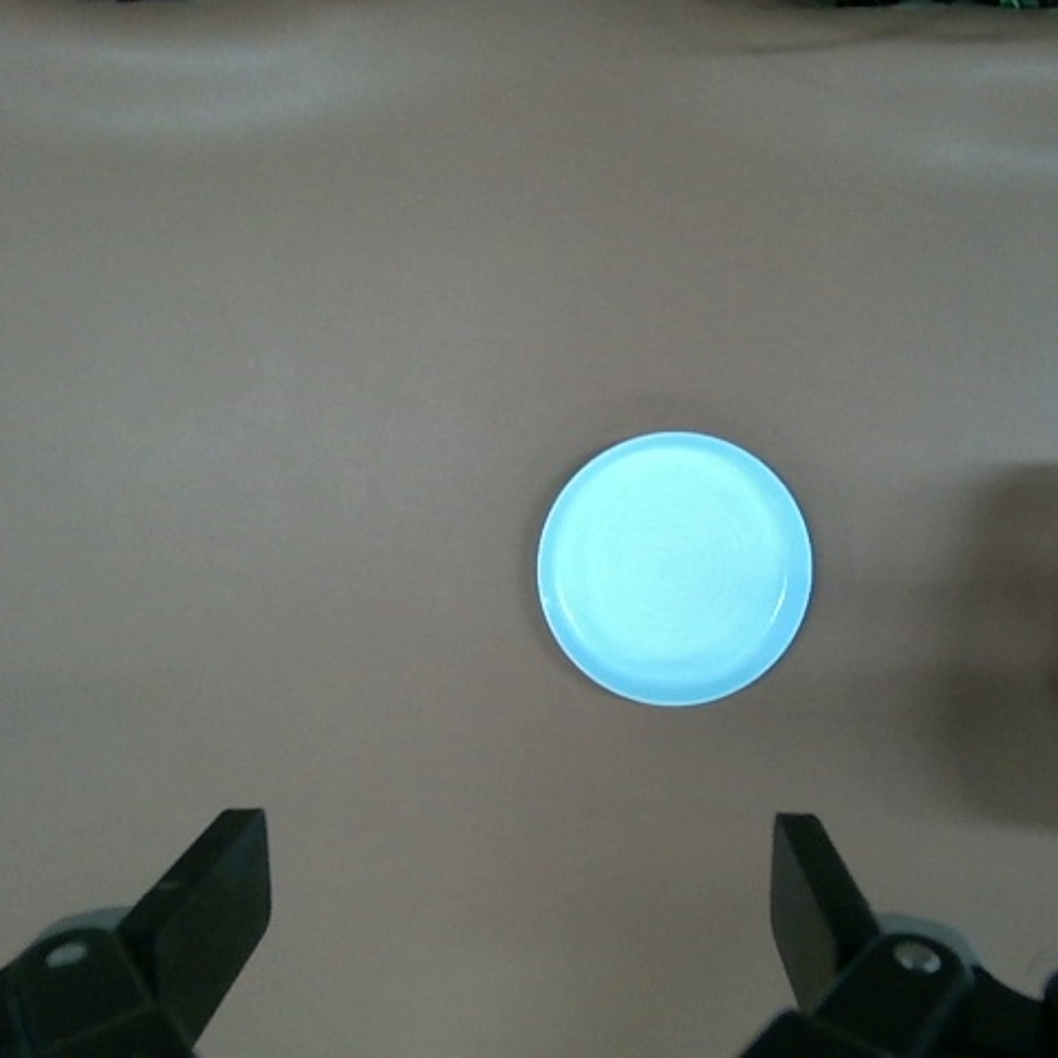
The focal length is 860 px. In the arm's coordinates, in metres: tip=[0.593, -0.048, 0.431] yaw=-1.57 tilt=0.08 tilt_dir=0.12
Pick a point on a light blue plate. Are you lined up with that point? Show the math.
Light blue plate: pixel (677, 545)
Where the gripper would land: (566, 625)
Gap right in the picture ~ 0.078 m
Gap up in the picture ~ 0.054 m
Picture right, in the arm's axes = (cos(yaw), sin(yaw)) = (cos(-1.57), sin(-1.57)) = (0.001, -1.000)
Picture up, in the arm's axes = (-sin(yaw), cos(yaw)) = (1.000, 0.001)
Move = gap right * picture right + gap up * picture up = 0.078 * (0.001, -1.000) + 0.054 * (1.000, 0.001) = (0.054, -0.078) m
Target = tip + move = (0.593, -0.048) + (0.054, -0.078) = (0.647, -0.126) m
Distance to move = sqrt(0.054**2 + (-0.078)**2) = 0.095 m
Lined up (within 0.02 m)? 0.095 >= 0.02, so no
